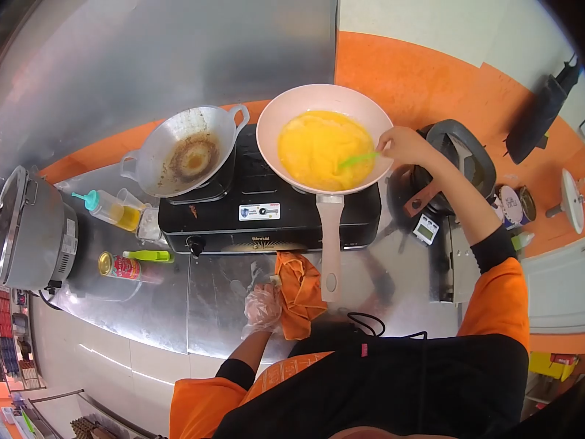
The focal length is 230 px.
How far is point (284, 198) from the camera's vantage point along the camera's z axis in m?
0.537

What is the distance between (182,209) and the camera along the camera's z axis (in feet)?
1.770

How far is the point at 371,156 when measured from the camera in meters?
0.497

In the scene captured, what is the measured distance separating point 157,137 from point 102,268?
1.395ft

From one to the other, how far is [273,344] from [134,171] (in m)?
0.581

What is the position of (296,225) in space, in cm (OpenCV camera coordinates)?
(1.1, 1.4, 53.2)

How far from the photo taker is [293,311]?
1.797 feet

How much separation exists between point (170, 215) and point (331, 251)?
1.423ft

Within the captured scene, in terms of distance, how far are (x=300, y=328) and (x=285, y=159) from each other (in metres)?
0.419

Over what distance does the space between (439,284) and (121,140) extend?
4.701 feet

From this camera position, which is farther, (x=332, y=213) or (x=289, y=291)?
(x=289, y=291)

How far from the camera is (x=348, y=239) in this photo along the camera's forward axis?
545mm

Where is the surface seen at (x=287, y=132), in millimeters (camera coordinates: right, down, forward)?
(-10, -216, 533)

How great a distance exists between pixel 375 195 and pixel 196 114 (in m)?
0.526

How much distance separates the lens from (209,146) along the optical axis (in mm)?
570

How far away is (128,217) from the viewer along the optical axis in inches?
25.55

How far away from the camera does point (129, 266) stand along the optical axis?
0.550 m

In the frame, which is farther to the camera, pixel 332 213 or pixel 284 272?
pixel 284 272

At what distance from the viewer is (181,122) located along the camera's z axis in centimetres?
54.5

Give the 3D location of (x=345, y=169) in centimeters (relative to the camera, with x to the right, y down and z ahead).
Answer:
(11.9, -11.3, 48.7)
